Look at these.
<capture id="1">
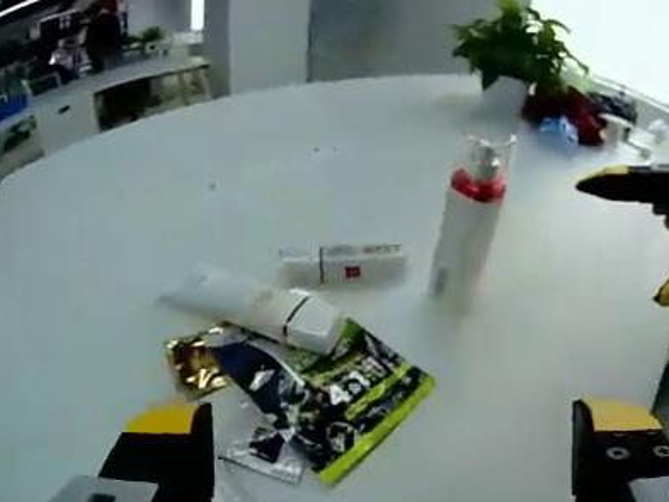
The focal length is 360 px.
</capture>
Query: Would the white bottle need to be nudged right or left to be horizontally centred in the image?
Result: Left
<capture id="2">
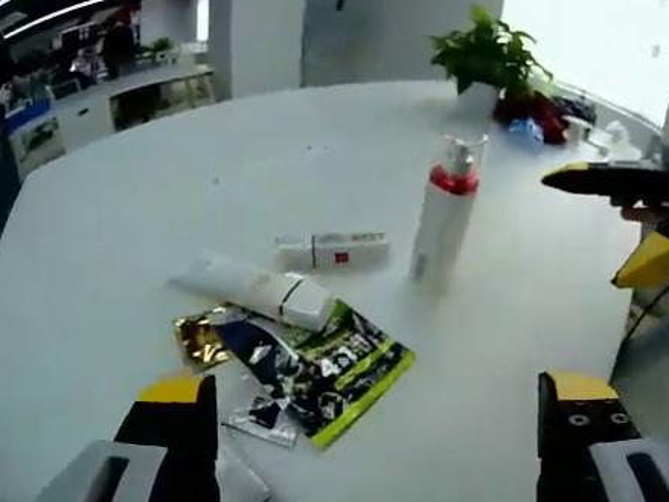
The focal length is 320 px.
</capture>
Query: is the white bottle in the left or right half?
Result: Right
